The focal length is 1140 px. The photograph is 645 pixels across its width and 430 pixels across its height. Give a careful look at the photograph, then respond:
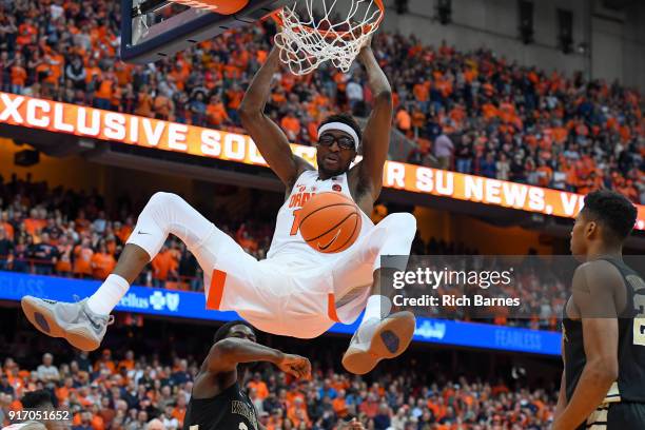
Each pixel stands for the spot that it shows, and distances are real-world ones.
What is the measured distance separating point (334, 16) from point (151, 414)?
7381 millimetres

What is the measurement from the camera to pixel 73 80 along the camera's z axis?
20281 millimetres

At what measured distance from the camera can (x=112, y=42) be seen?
21891 mm

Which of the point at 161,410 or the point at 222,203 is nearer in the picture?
the point at 161,410

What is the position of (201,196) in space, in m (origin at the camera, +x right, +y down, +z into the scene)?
(-2.71, -0.41, 25.64)

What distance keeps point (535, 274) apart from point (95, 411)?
7477mm

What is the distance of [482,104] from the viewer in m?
28.7

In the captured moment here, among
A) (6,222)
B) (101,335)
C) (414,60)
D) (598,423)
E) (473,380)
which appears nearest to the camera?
(598,423)

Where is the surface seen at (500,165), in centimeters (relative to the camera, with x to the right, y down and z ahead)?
(394, -109, 2536)

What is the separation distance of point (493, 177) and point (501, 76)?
6505 millimetres

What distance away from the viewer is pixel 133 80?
21.1 meters

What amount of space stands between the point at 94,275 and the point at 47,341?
1.49 meters

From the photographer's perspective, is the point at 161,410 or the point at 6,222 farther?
the point at 6,222

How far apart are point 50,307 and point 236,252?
116cm

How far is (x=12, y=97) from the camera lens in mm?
18781

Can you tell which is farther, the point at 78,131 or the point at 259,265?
the point at 78,131

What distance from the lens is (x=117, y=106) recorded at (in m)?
20.2

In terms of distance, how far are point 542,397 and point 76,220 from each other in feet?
32.2

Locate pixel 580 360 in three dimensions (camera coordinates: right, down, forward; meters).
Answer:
(1.06, 0.60, 4.69)

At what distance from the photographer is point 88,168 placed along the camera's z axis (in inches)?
1007

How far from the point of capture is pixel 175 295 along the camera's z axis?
19.8 metres

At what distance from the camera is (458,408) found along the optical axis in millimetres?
20219

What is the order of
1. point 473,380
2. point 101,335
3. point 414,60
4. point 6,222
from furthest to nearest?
point 414,60
point 473,380
point 6,222
point 101,335
